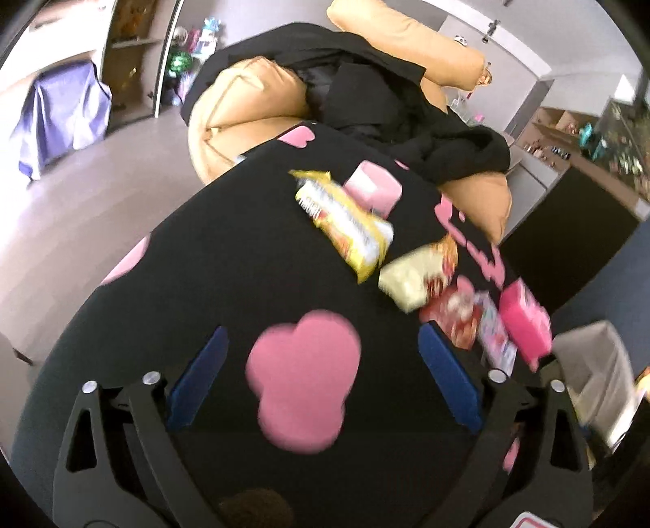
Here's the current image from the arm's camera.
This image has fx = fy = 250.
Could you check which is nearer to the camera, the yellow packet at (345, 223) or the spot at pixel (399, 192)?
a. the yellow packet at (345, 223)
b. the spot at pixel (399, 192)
a
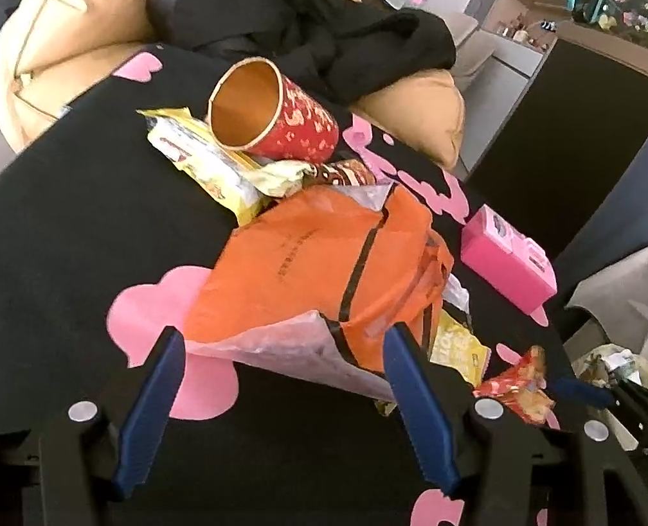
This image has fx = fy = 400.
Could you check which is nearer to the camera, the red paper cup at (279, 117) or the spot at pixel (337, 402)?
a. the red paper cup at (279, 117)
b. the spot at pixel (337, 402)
b
